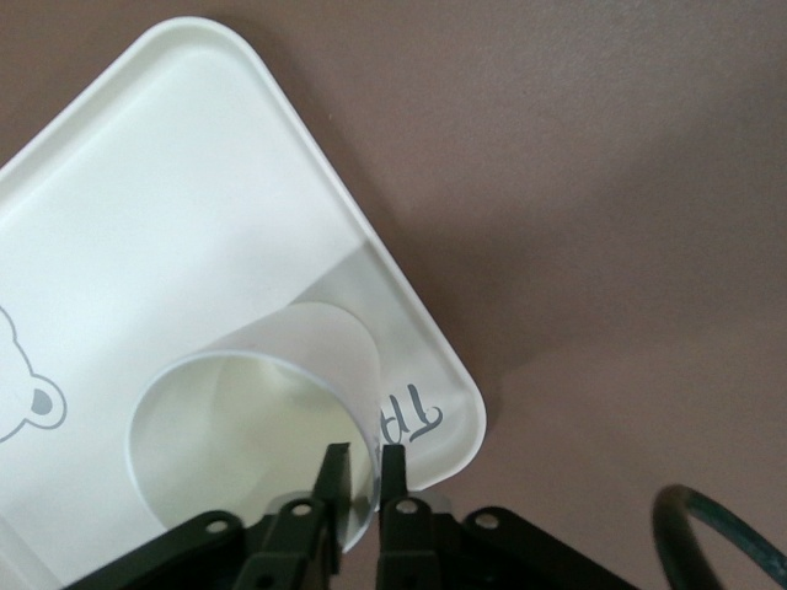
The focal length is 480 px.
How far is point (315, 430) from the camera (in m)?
0.208
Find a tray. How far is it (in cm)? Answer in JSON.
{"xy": [176, 209], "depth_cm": 20.7}
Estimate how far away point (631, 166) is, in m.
0.182
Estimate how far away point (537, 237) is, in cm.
19.4
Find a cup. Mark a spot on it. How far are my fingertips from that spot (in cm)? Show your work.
Where the fingertips would meet: at (364, 470), depth ~ 16.4 cm
Cup: at (236, 423), depth ~ 18.9 cm
Forward = object depth - fingertip depth = 18.9 - 16.4 = 2.5 cm
Right of the fingertips ~ -5.3 cm
Down from the fingertips ~ -0.9 cm
Total distance = sqrt(forward**2 + right**2 + down**2) = sqrt(2.5**2 + (-5.3)**2 + (-0.9)**2) = 5.9 cm
